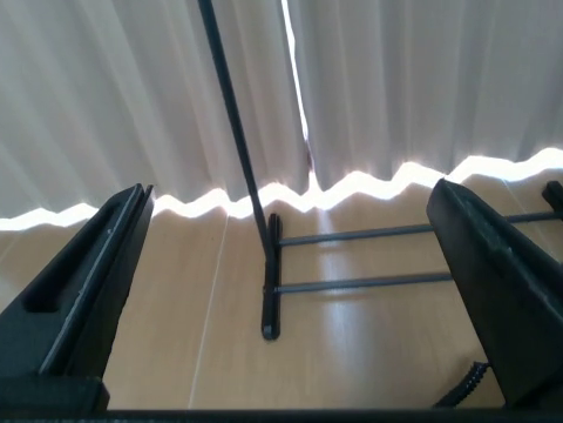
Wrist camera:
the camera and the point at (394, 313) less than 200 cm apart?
Yep
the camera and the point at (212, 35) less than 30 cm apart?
Nope
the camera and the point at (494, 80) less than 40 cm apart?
Nope
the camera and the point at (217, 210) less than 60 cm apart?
Nope
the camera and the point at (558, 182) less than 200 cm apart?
Yep
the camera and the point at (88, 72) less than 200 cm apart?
Yep
